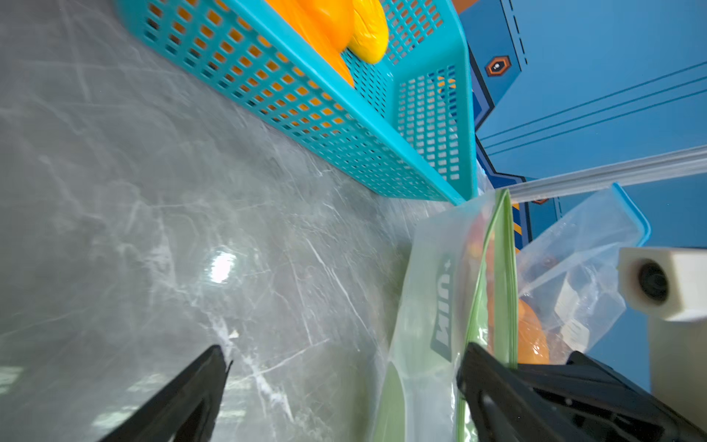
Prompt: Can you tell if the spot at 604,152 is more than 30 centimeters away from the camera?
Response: yep

